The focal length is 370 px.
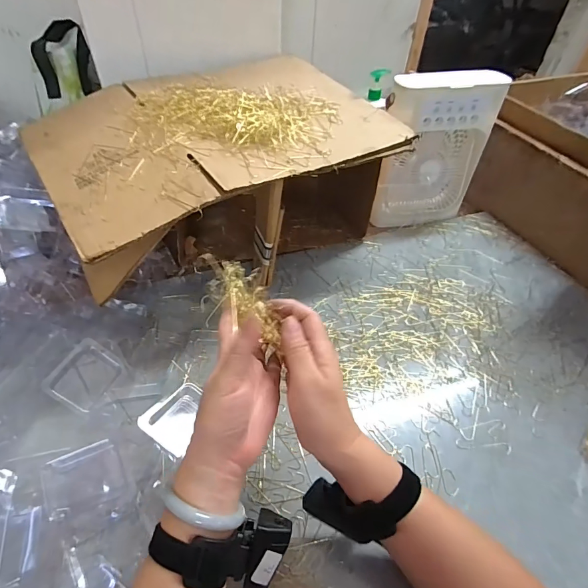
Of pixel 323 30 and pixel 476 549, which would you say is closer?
pixel 476 549

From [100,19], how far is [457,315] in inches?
29.72

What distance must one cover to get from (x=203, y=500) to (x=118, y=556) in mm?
186

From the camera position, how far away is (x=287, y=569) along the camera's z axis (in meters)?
0.345

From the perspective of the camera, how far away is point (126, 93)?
61.0 centimetres

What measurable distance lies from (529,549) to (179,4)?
92.5 cm

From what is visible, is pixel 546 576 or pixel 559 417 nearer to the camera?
pixel 546 576

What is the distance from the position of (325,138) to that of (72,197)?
0.355 meters

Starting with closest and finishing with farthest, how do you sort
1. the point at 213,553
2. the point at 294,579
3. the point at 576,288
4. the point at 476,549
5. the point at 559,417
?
the point at 213,553 → the point at 476,549 → the point at 294,579 → the point at 559,417 → the point at 576,288

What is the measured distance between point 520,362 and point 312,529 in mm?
397

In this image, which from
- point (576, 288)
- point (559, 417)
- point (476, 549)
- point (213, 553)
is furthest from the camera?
point (576, 288)

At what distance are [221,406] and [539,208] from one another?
30.80 inches

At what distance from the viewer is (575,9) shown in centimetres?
147.0

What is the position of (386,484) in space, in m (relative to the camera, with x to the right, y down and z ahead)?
(0.074, 0.156, 0.289)

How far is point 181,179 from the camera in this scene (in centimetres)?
47.6

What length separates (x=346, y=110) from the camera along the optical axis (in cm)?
65.3

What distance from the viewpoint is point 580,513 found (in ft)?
1.339

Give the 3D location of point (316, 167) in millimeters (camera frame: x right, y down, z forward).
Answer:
(26, -161, 531)

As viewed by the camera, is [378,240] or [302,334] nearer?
[302,334]

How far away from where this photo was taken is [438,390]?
518mm

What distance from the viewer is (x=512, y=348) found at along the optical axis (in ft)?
1.930

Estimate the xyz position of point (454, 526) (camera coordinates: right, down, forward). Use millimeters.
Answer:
(130, 192, 292)

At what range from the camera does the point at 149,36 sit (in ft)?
2.276
